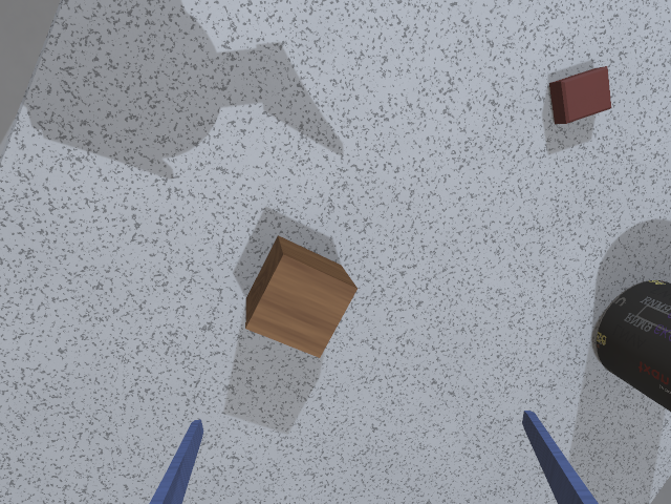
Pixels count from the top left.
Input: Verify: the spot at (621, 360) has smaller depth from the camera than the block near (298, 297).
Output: no
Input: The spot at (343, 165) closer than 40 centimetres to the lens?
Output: yes
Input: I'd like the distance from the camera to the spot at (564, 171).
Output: 27.2 centimetres
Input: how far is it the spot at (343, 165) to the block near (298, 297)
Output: 8.0 centimetres
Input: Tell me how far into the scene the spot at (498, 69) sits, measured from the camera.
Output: 24.8 centimetres
